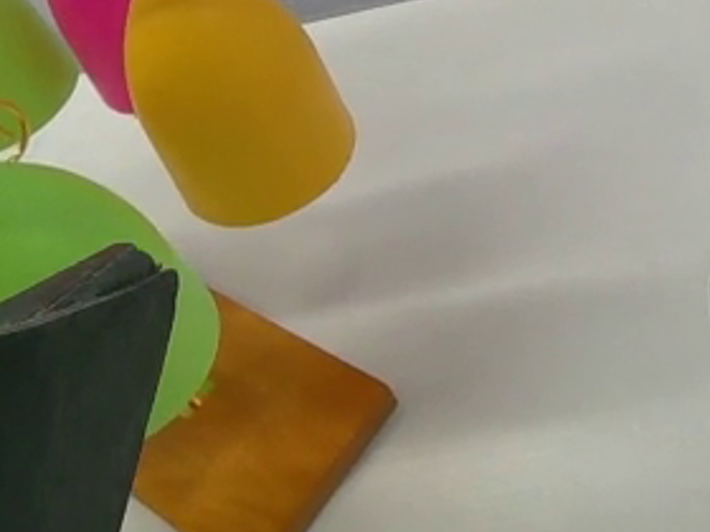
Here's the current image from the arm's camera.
From the camera's viewpoint, the farther of point (x=57, y=219) and point (x=607, y=100) is point (x=607, y=100).
In this photo, of point (x=597, y=497) and point (x=341, y=209), the one closer to the camera is point (x=597, y=497).
The camera is separated from point (x=533, y=107) by 26 in.
Point (x=533, y=241) appears at a camera distance of 24 in.
The range from the camera to point (x=292, y=442) is 22 in.
